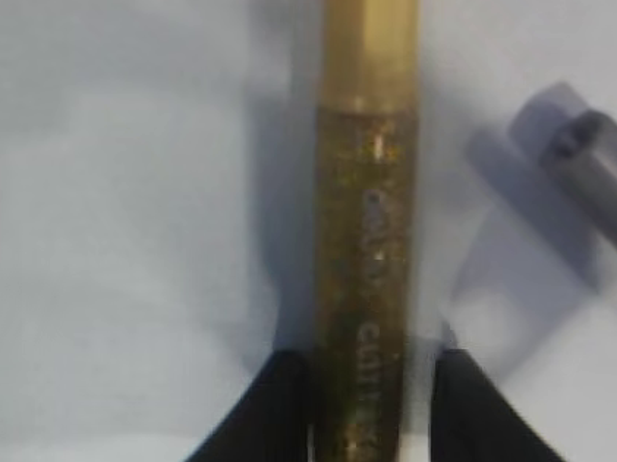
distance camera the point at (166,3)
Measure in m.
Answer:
about 0.097 m
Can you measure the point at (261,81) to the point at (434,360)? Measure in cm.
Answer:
about 5.3 cm
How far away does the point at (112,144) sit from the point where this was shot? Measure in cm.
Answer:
about 10.4 cm
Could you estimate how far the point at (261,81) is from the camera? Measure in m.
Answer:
about 0.101 m
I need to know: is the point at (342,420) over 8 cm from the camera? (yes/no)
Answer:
yes
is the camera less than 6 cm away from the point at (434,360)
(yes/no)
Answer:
no
